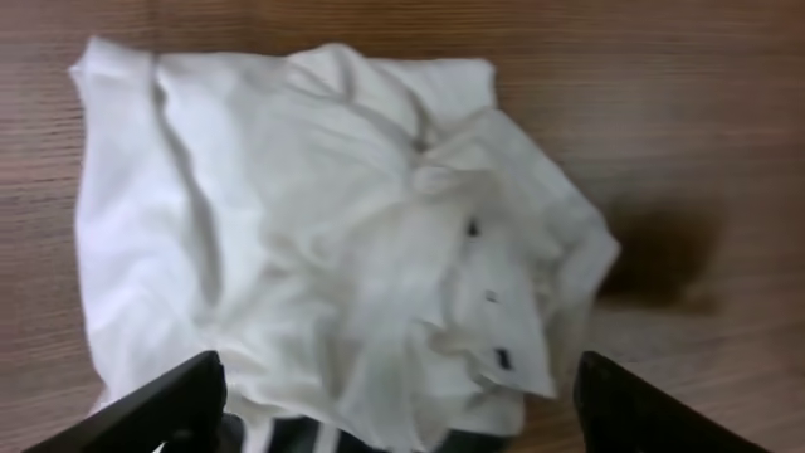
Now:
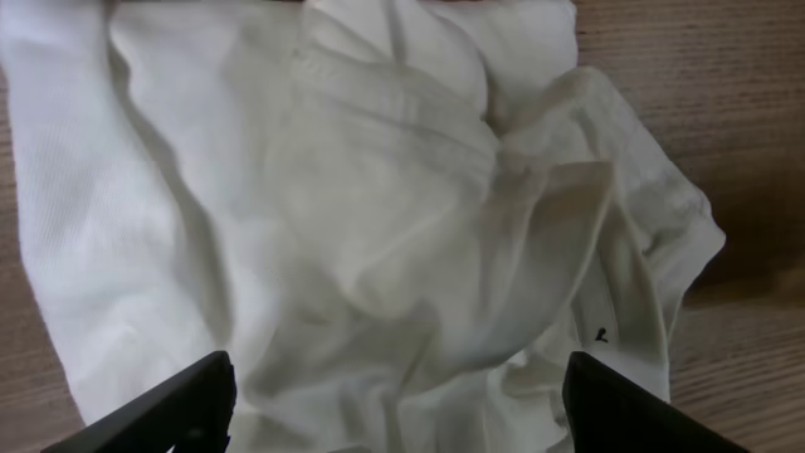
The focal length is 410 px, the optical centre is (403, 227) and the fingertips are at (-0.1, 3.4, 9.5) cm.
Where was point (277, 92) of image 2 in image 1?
[263, 116]
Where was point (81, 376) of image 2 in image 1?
[98, 328]
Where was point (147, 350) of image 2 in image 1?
[152, 309]
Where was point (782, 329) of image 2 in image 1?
[691, 336]
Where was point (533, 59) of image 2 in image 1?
[458, 102]
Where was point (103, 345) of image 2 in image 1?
[118, 303]
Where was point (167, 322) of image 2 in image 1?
[173, 281]
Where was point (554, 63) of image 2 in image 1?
[473, 105]
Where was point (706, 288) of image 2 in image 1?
[621, 296]
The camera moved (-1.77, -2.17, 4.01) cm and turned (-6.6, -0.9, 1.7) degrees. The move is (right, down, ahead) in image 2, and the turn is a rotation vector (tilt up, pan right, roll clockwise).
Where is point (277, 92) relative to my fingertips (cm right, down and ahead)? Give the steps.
In image 1: (263, 116)
Lens distortion: small
Corrected for the turn = (263, 116) rotated by (6.6, 0.9, -1.7) degrees = (261, 69)
Disparity in y = 69 - 92 = -23 px
Pixels from centre = 69 - 227 = -158 px
Depth = (focal length * move down - pixels from centre * move ahead) / disparity = (410 * (-2.17) - (-158) * 4.01) / (-23) = (-889.7 - (-633.58)) / (-23) = -256.12 / (-23) = 11.1 cm
Right of the camera = (x - centre x) * depth / focal length = (277 - 403) * 11.1 / 410 = -3.4 cm
Down from the camera = (y - centre y) * depth / focal length = (92 - 227) * 11.1 / 410 = -3.7 cm
Offset = (right, down, depth) - fingertips = (-3.4, -3.7, 11.1) - (-0.1, 3.4, 9.5) = (-3.3, -7.1, 1.6) cm
If I closed now, would that point be between the fingertips? no
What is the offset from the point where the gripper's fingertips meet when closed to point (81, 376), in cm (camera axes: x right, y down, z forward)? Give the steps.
In image 1: (98, 328)
Lens distortion: small
Corrected for the turn = (98, 328) rotated by (6.6, 0.9, -1.7) degrees = (117, 287)
Disparity in y = 287 - 376 = -89 px
Pixels from centre = 287 - 227 = 60 px
Depth = (focal length * move down - pixels from centre * move ahead) / disparity = (410 * (-2.17) - 60 * 4.01) / (-89) = (-889.7 - 240.6) / (-89) = -1130.3 / (-89) = 12.7 cm
Right of the camera ~ -10.1 cm
Down from the camera ~ 4.7 cm
Offset = (right, down, depth) - fingertips = (-10.1, 4.7, 12.7) - (-0.1, 3.4, 9.5) = (-10.0, 1.3, 3.2) cm
If I closed now, would that point be between the fingertips? no
